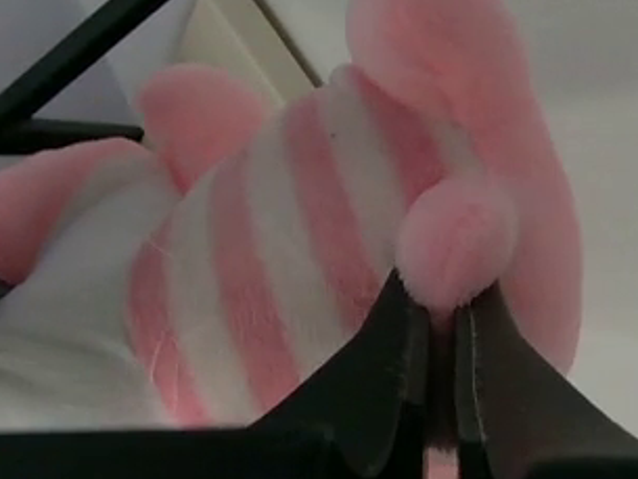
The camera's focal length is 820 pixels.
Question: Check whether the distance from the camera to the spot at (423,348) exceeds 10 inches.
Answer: No

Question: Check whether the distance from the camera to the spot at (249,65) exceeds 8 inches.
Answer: Yes

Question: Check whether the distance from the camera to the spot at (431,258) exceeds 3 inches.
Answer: Yes

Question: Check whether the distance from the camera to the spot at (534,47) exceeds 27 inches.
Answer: No

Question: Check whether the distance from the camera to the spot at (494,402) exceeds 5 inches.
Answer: No

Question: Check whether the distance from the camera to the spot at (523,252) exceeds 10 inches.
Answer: No

